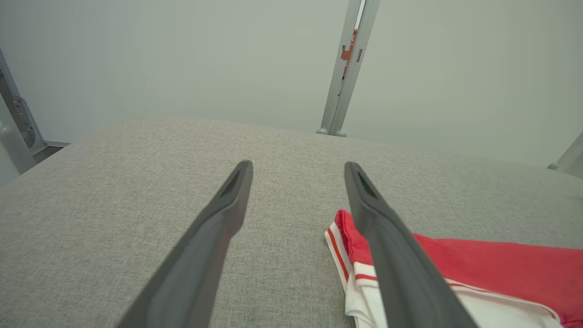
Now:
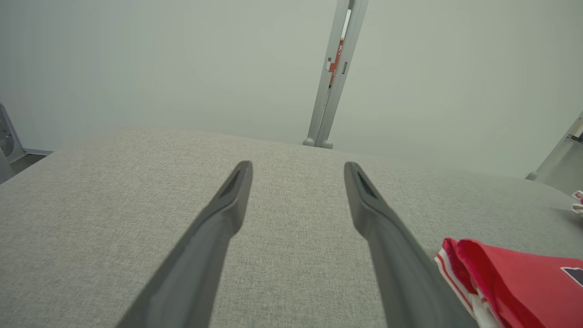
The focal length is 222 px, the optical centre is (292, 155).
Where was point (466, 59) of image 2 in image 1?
[486, 45]
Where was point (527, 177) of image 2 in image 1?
[549, 167]
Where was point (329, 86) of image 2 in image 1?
[343, 77]
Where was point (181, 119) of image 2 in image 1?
[195, 110]
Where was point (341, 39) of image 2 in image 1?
[355, 29]
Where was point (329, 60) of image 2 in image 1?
[344, 48]
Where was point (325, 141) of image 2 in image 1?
[338, 131]
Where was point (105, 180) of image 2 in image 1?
[128, 165]
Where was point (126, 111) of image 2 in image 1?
[142, 103]
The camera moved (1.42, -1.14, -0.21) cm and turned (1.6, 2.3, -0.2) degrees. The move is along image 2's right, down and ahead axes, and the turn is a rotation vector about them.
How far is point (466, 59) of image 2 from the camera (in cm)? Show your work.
Same point in image 1: (486, 45)
Lens distortion: too large to triangulate
Depth by eye ≈ 66.0 cm
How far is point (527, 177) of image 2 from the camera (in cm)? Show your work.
Same point in image 1: (549, 167)
Lens distortion: too large to triangulate
Depth by eye ≈ 91.0 cm
